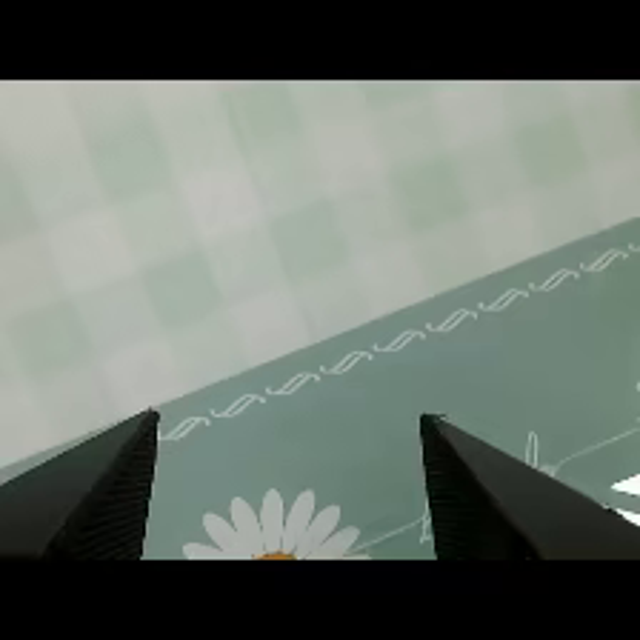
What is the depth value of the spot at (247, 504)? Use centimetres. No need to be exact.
around 41cm
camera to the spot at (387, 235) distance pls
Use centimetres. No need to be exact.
around 41cm
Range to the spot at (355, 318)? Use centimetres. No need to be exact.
around 41cm
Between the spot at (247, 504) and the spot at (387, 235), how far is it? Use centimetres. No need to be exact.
around 18cm
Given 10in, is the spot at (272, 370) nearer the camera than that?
no
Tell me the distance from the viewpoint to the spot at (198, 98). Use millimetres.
around 385mm
